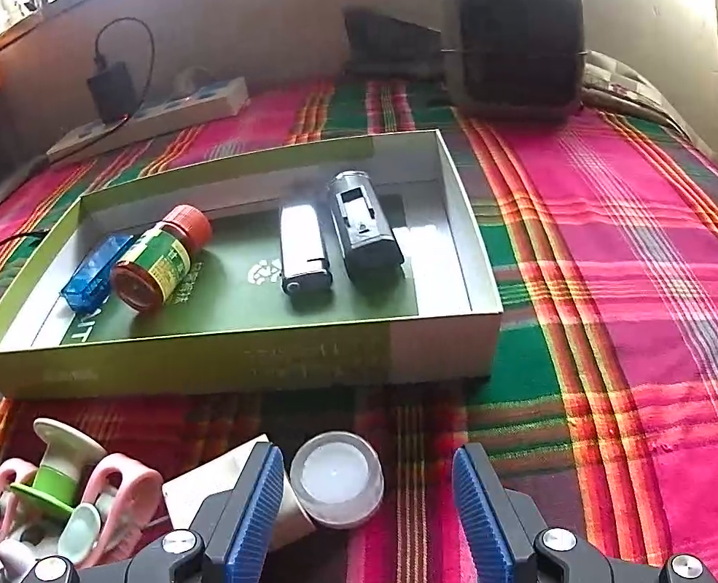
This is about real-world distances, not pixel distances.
The point at [614, 154] and the point at [145, 538] sit about 0.37 m from each other.
The point at [444, 436] and the point at [633, 311] sit about 0.11 m from each other.
The point at [296, 223] and the point at [615, 477] sit about 0.19 m from each other.
Given the point at [633, 311] and the point at [444, 436], the farther one from the lens is the point at [633, 311].
The point at [614, 154] appears at a camera distance of 0.30 m.
Comparing the point at [296, 223] and the point at [615, 477], the smaller distance from the camera belongs to the point at [615, 477].
The point at [161, 36] appears at a camera distance of 0.47 m.
Relative to the camera, the point at [145, 538] sits at a depth of 0.13 m.
